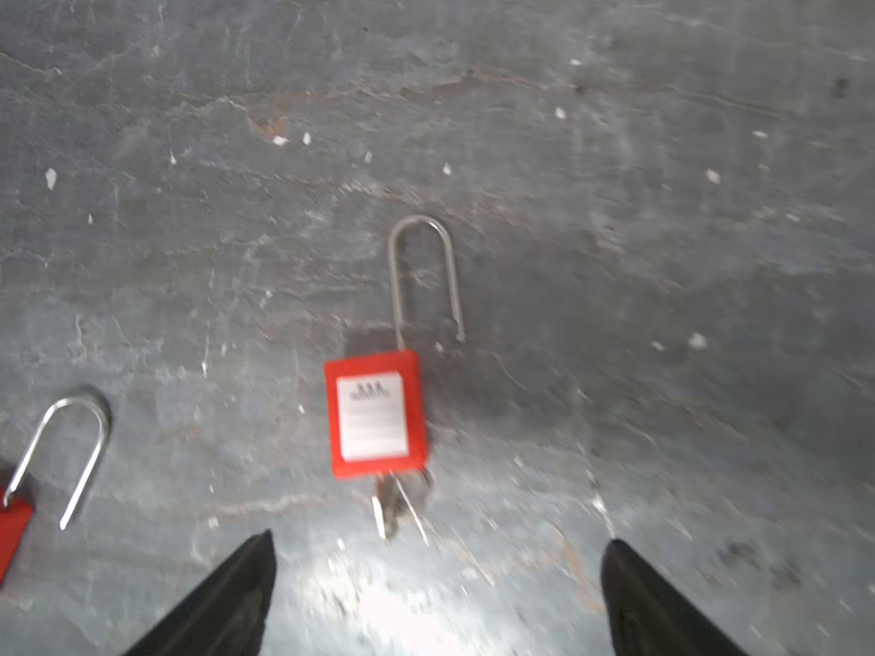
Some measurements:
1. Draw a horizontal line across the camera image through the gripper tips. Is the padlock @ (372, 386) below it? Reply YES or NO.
NO.
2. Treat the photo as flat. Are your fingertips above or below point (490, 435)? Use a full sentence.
The fingertips appear below point (490, 435) in the photo.
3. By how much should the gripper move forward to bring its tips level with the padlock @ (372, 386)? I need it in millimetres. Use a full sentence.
The forward distance from the fingertips along the approach axis to the padlock @ (372, 386) is 71 mm.
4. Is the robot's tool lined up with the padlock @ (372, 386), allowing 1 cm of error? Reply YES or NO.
NO
